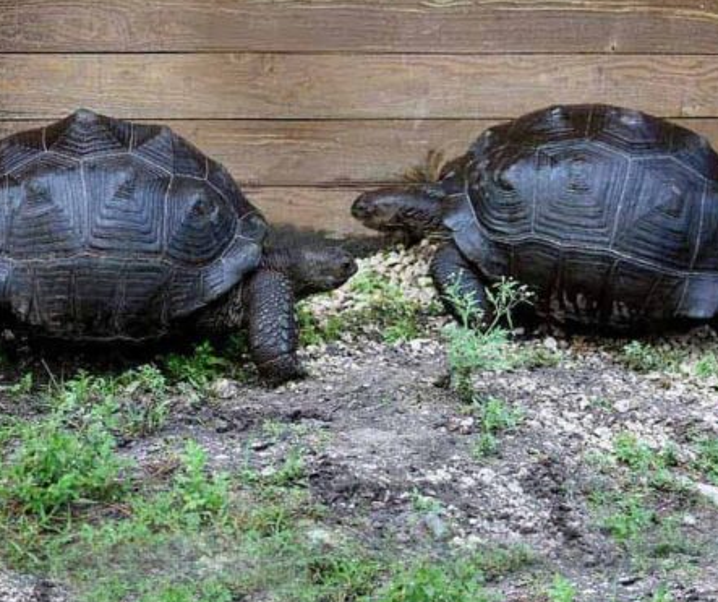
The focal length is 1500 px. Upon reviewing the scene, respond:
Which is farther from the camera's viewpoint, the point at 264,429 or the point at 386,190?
the point at 386,190

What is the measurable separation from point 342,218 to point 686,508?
2901 millimetres

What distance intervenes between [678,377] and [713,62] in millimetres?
1911

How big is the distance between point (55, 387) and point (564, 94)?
9.87 ft

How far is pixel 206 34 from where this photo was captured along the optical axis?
283 inches

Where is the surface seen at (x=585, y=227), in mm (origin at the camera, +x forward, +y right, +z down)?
(6686, 1010, -325)

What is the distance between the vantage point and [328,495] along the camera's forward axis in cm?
495

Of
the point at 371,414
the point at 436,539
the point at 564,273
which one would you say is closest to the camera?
the point at 436,539

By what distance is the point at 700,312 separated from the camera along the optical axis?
22.1 feet

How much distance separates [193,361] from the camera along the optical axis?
639cm

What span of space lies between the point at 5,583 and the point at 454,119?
3.84 metres

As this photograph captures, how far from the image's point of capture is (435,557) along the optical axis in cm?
460

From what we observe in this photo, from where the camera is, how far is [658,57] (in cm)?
754

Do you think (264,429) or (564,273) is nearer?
(264,429)

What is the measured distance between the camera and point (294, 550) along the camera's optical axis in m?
4.57

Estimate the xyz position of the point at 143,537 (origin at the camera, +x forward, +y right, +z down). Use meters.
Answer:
(4.59, -0.66, 0.73)

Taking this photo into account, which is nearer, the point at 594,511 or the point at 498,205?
the point at 594,511

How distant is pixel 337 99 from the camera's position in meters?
7.37

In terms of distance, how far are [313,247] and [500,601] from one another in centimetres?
278

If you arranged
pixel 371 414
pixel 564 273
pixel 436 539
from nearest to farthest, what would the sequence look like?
pixel 436 539
pixel 371 414
pixel 564 273

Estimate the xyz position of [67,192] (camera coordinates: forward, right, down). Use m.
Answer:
(6.11, -1.19, -0.44)

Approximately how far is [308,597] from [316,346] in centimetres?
242

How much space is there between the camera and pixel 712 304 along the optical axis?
266 inches
